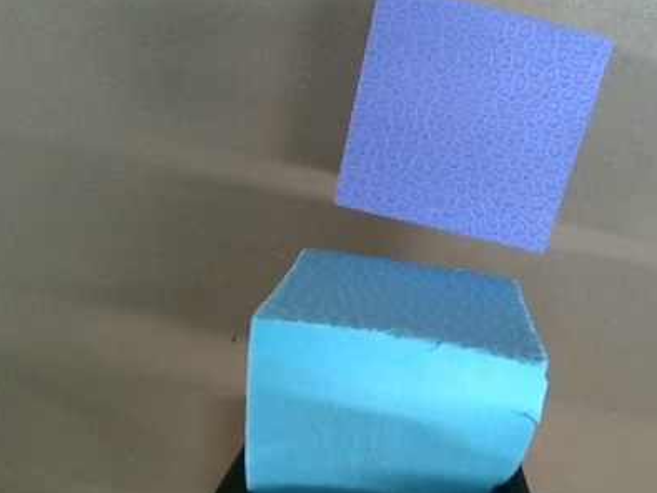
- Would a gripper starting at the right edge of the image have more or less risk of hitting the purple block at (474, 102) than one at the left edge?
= more
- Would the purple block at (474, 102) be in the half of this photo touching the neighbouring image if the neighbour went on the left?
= no
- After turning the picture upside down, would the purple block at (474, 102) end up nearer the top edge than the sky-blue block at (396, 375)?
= no
